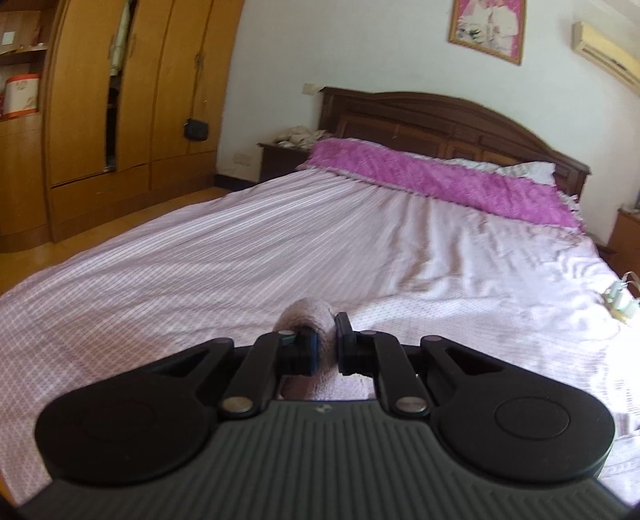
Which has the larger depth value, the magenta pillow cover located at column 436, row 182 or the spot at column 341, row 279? That's the magenta pillow cover located at column 436, row 182.
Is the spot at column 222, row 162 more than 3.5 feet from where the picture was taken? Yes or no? Yes.
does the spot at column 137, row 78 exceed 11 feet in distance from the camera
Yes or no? No.
